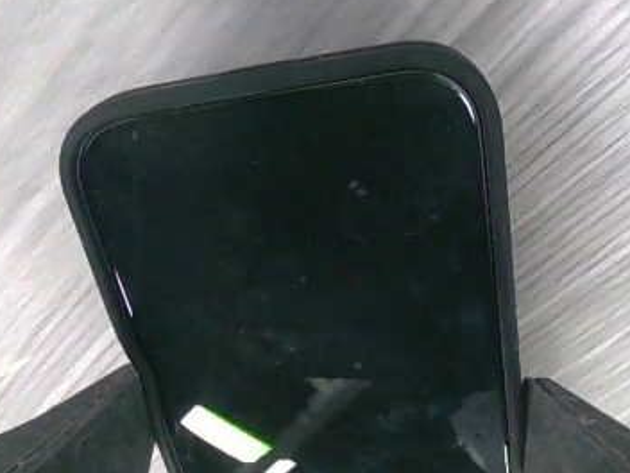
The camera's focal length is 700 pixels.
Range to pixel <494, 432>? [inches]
Depth: 5.2 inches.

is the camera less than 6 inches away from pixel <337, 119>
yes

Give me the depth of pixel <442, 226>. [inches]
It's about 4.7 inches away.

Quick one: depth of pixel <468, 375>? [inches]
Pixel <468, 375> sits about 5.1 inches away.

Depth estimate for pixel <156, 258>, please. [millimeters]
Close to 127 millimeters.

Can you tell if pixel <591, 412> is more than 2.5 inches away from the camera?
yes

